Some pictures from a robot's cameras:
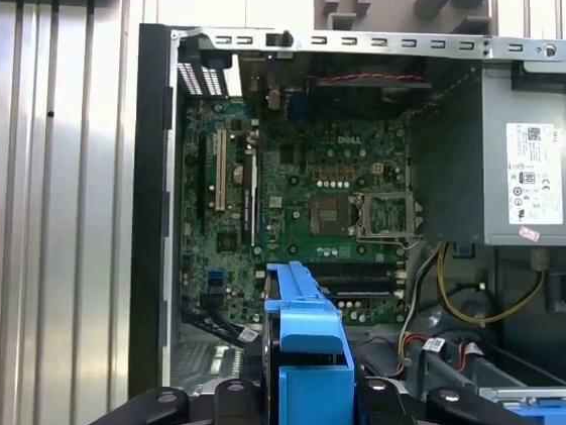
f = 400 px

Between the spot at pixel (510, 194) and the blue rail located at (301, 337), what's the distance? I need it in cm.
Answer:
Approx. 25.9 centimeters
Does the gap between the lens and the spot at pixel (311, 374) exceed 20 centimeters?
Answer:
No
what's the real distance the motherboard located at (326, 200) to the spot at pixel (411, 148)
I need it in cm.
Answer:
Approx. 11.4 centimeters
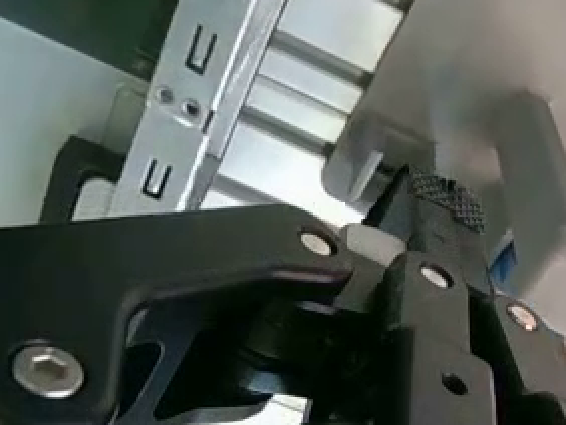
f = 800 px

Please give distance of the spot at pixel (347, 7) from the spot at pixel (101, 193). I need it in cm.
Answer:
Approx. 17.8 centimeters
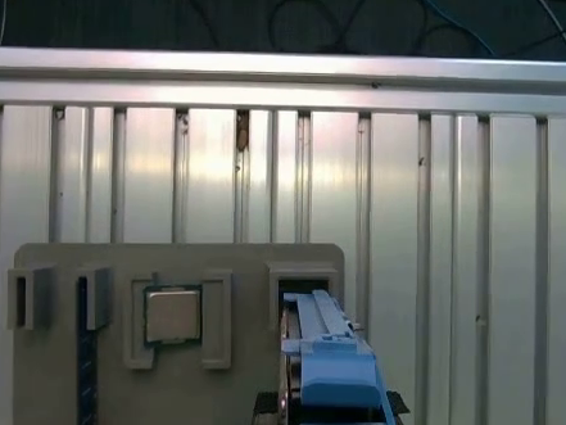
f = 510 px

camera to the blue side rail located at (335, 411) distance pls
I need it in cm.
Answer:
Approx. 11.8 centimeters
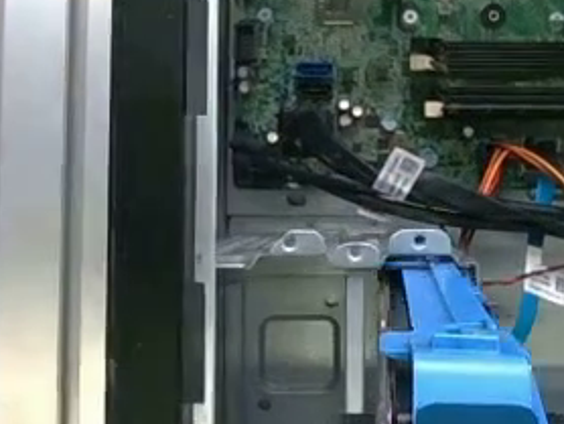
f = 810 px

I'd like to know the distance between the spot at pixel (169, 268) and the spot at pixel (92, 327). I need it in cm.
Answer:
Approx. 19.7 centimeters
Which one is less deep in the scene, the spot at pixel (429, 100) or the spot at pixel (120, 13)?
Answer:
The spot at pixel (120, 13)
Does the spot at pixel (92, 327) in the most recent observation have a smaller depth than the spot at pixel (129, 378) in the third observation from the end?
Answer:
No
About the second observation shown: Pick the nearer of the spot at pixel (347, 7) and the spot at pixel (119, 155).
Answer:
The spot at pixel (119, 155)
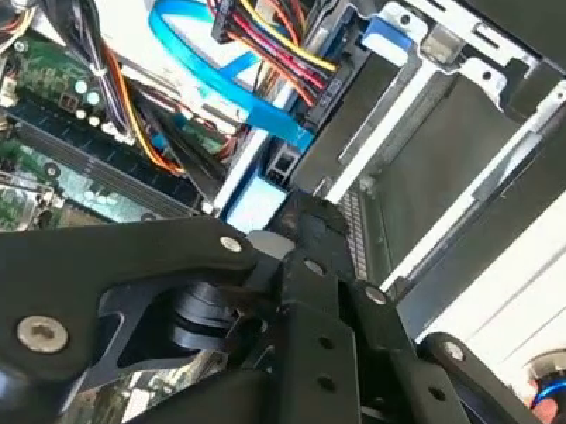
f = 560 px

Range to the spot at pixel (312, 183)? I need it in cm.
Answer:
Approx. 23.4 centimeters
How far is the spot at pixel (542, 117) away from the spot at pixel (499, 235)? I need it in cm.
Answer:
Approx. 4.6 centimeters
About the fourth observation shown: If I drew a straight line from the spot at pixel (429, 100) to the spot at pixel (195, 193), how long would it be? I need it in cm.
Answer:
Approx. 16.1 centimeters
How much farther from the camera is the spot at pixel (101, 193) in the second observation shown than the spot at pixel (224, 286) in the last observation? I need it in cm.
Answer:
10.5 centimeters
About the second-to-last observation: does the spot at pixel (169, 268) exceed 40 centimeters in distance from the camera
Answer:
No
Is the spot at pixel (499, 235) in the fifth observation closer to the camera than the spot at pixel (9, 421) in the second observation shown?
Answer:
No
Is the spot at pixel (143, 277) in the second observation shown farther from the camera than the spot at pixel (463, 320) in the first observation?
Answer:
No
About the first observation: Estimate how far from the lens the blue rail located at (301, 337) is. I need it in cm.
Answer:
Approx. 11.6 centimeters
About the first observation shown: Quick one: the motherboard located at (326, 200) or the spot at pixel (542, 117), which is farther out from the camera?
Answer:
The motherboard located at (326, 200)
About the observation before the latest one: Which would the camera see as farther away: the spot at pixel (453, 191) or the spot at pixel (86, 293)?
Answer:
The spot at pixel (86, 293)
